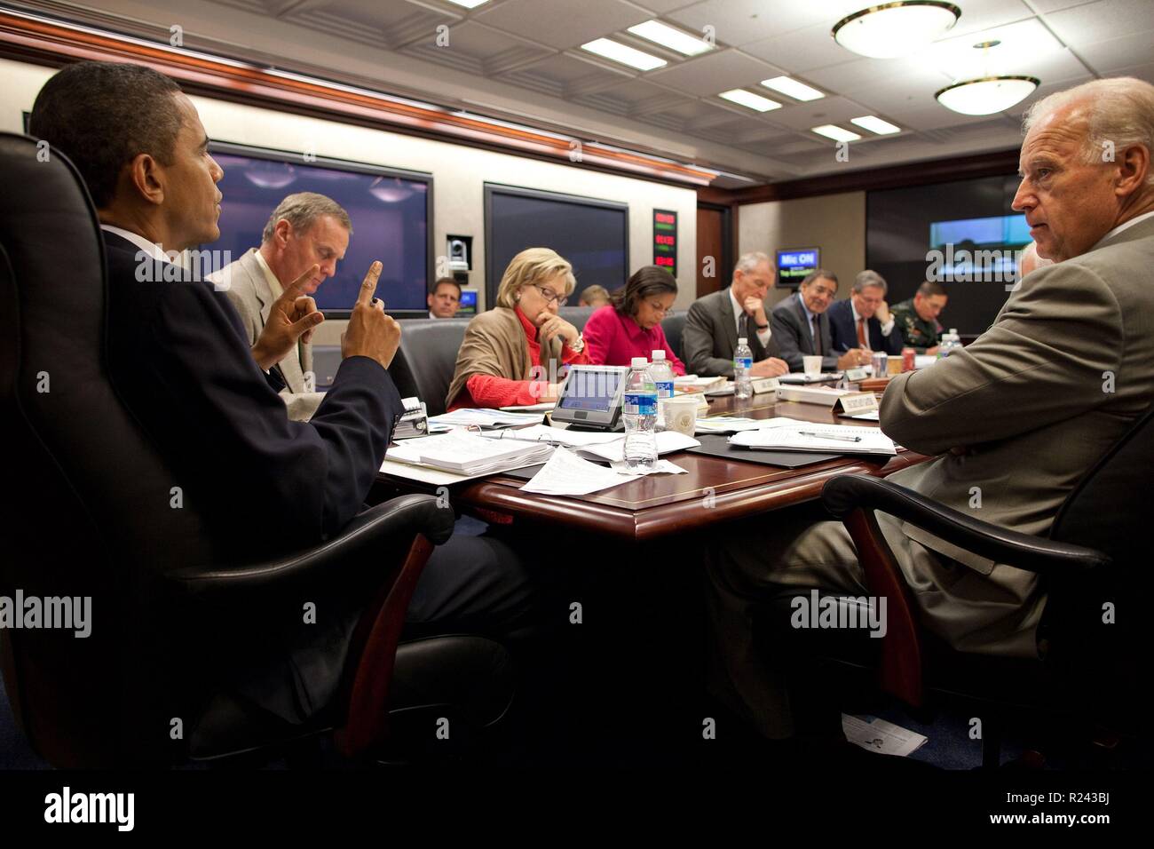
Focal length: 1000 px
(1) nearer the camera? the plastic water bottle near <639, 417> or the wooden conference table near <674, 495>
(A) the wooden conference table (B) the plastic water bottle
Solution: A
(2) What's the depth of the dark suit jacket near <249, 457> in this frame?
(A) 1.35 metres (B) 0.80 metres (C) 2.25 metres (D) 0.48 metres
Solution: A
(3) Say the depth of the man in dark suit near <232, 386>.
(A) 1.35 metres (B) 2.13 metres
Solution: A
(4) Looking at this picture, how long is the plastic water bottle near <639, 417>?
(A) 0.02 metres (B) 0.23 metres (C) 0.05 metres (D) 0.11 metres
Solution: B
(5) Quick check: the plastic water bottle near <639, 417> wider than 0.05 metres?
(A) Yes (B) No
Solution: A
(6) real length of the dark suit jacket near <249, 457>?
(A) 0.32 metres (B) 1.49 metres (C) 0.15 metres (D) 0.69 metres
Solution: D
